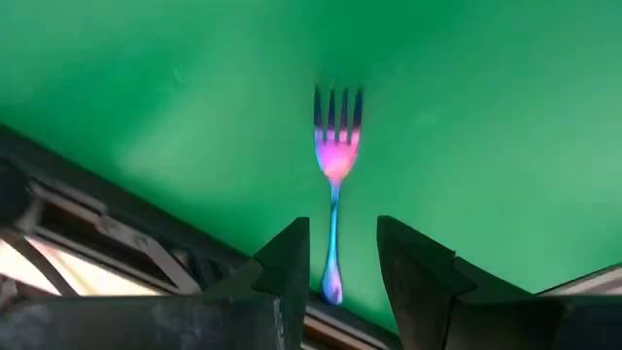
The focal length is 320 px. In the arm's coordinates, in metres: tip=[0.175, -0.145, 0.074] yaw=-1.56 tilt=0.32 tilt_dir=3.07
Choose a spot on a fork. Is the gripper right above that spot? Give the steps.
Fork: pixel (335, 142)
Where the gripper would land: (335, 109)
Gap right in the picture: about 0.000 m
Gap up in the picture: about -0.020 m
Picture right, in the arm's axes = (cos(yaw), sin(yaw)) = (cos(-1.56), sin(-1.56)) = (0.011, -1.000)
Picture up, in the arm's axes = (-sin(yaw), cos(yaw)) = (1.000, 0.011)
Move = gap right * picture right + gap up * picture up = 0.000 * (0.011, -1.000) + (-0.020) * (1.000, 0.011) = (-0.020, 0.000) m
Target = tip + move = (0.175, -0.145) + (-0.020, 0.000) = (0.155, -0.145) m
Length of the move = sqrt((-0.020)^2 + 0.000^2) = 0.02000 m
Lined up (within 0.02 m)? 0.02000 >= 0.02, so no
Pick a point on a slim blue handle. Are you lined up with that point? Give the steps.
Slim blue handle: pixel (331, 281)
Where the gripper would land: (335, 109)
Gap right in the picture: about 0.002 m
Gap up in the picture: about -0.163 m
Picture right, in the arm's axes = (cos(yaw), sin(yaw)) = (cos(-1.56), sin(-1.56)) = (0.011, -1.000)
Picture up, in the arm's axes = (-sin(yaw), cos(yaw)) = (1.000, 0.011)
Move = gap right * picture right + gap up * picture up = 0.002 * (0.011, -1.000) + (-0.163) * (1.000, 0.011) = (-0.163, -0.004) m
Target = tip + move = (0.175, -0.145) + (-0.163, -0.004) = (0.012, -0.149) m
Length of the move = sqrt((-0.163)^2 + (-0.004)^2) = 0.163 m
Lined up (within 0.02 m)? 0.163 >= 0.02, so no
